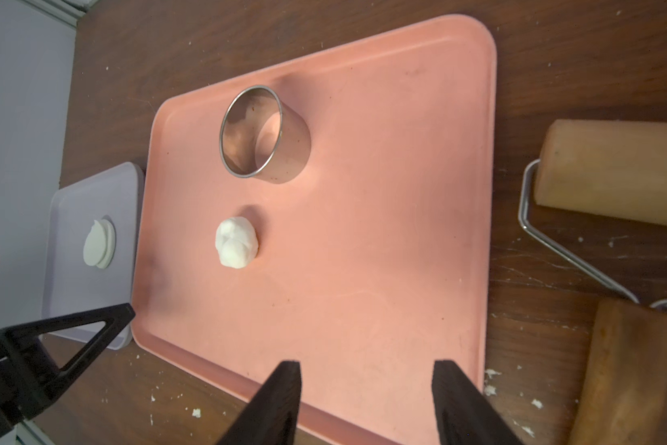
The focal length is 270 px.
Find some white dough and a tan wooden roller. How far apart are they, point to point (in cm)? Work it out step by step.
White dough: at (234, 238), depth: about 24.2 cm
Tan wooden roller: at (638, 171), depth: about 12.0 cm
Gap across the image: about 23.5 cm
Depth gap = 24.2 - 12.0 = 12.2 cm
Straight-line distance = sqrt(gap across the image^2 + depth gap^2) = sqrt(23.5^2 + 12.2^2) = 26.5 cm
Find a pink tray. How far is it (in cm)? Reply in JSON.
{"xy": [358, 295], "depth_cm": 20.4}
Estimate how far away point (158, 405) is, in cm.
30.4
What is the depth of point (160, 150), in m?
0.355
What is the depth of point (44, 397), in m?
0.207
